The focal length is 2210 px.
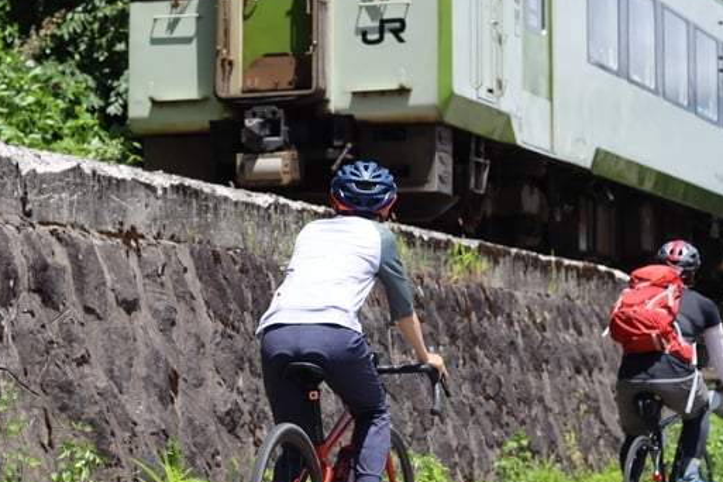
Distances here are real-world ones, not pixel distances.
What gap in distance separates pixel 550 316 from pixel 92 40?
26.5ft

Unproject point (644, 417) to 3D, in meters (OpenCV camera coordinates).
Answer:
(1.44, 0.90, 11.25)

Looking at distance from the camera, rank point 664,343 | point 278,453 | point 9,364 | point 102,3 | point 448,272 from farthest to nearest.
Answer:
point 102,3
point 448,272
point 664,343
point 9,364
point 278,453

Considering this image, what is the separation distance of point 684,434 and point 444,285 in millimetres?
2265

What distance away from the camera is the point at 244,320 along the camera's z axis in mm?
10675

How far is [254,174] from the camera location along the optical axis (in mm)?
15218

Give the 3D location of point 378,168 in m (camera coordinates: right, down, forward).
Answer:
(0.06, -0.25, 7.61)

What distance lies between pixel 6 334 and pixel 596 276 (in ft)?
28.7

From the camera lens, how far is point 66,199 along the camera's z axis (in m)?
9.43

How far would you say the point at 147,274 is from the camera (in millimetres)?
9864

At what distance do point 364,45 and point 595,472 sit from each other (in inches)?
133

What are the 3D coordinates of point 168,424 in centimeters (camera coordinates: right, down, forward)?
(-84, 80, 964)

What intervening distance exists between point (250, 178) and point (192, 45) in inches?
53.6

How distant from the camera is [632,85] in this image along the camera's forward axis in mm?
19462

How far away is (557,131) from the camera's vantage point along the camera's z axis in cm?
1746

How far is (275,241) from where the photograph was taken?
37.2ft

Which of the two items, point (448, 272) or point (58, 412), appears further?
point (448, 272)

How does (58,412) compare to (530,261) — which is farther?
(530,261)

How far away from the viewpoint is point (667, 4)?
20678 mm

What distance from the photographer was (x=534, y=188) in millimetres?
17717

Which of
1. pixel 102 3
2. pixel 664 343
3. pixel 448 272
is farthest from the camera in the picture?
pixel 102 3

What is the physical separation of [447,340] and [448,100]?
2.61m

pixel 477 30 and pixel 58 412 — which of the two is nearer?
pixel 58 412
